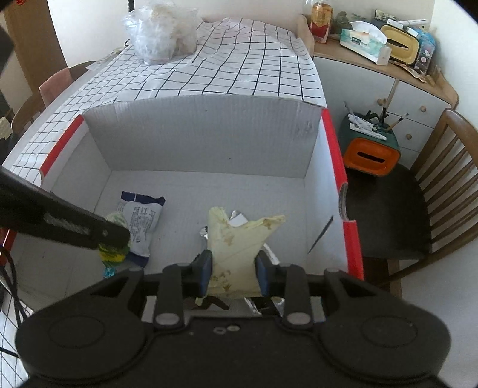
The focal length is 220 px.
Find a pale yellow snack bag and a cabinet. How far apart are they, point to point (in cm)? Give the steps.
Pale yellow snack bag: at (236, 248), depth ≈ 13.8 cm
Cabinet: at (385, 75), depth ≈ 48.5 cm
Difference in the image plane ≈ 63.3 cm
Depth difference = 48.5 - 13.8 = 34.7 cm
Distance = sqrt(difference in the image plane^2 + depth difference^2) = sqrt(63.3^2 + 34.7^2) = 72.2 cm
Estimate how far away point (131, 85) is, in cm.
46.0
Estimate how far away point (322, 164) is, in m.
0.187
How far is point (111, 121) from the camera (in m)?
0.222
